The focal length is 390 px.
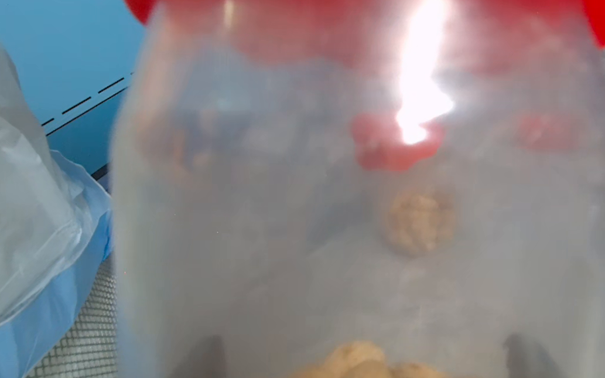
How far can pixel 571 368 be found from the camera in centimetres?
16.3

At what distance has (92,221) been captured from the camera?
0.219 m

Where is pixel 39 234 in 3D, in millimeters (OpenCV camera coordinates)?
(-107, 16, 190)

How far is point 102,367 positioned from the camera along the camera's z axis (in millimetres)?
230

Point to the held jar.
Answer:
[366,186]

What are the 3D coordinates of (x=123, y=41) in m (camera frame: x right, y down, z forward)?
(-0.227, -0.183, 0.539)

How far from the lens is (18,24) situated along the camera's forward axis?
0.466m

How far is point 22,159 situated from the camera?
191mm

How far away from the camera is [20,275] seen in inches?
7.04

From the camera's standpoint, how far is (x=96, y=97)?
1.741ft

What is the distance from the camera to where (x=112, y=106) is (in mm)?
544
